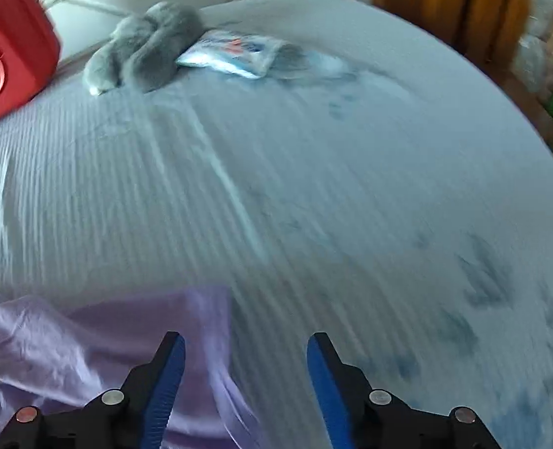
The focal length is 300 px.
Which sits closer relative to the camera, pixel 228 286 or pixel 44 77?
pixel 228 286

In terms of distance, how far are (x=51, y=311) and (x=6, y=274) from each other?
0.111 metres

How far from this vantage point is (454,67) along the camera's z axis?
1.008ft

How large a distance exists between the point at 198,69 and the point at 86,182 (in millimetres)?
176

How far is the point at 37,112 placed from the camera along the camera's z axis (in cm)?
31.8

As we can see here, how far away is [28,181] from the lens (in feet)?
0.827

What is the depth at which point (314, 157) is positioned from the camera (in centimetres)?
23.5

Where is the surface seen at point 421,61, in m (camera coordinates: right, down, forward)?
(0.182, -0.205, 0.307)

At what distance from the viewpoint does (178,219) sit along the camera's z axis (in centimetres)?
21.4

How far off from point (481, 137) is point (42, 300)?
419 mm

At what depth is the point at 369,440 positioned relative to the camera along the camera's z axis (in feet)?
0.195

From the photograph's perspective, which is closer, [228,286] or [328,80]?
[228,286]

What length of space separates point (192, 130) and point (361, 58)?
0.210 metres

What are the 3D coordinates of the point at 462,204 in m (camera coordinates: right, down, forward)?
(0.150, -0.020, 0.211)

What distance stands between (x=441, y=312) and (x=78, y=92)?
0.468m

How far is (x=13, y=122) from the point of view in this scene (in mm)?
320

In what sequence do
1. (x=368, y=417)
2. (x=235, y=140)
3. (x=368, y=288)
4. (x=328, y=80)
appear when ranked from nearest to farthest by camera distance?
(x=368, y=417) < (x=368, y=288) < (x=235, y=140) < (x=328, y=80)

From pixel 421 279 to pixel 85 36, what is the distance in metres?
0.805

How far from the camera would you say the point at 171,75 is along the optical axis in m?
0.298

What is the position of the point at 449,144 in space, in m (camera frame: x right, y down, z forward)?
(0.160, -0.078, 0.241)

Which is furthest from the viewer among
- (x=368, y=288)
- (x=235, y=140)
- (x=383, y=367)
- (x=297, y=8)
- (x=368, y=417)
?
(x=297, y=8)

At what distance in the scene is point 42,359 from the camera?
0.144 metres

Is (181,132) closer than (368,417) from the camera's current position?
No
